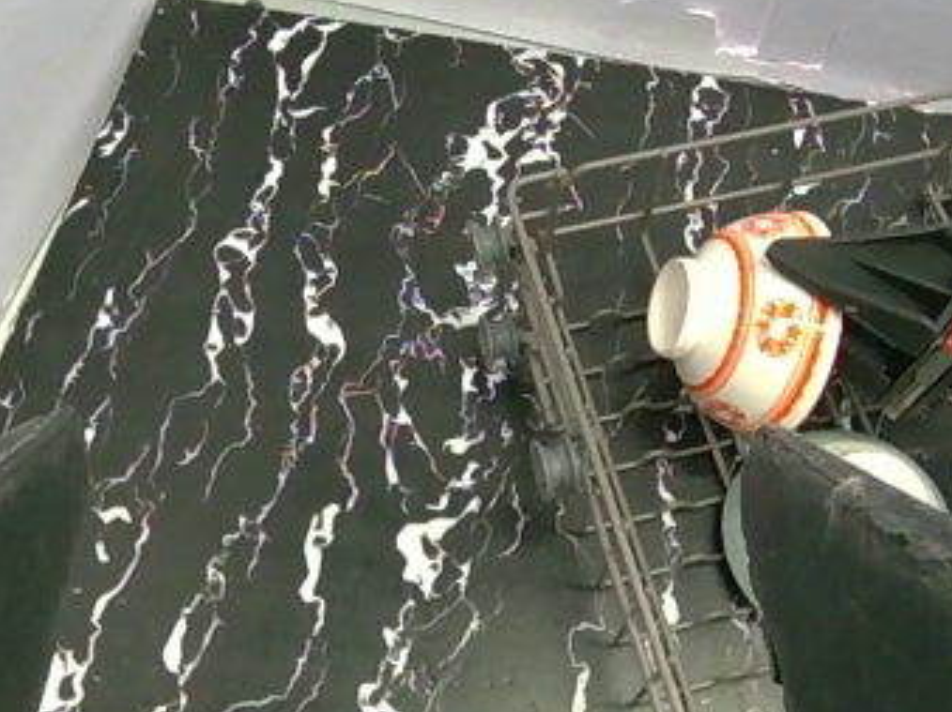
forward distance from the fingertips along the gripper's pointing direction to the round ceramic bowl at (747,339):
22.2 cm
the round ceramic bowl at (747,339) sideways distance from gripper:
14.3 cm right
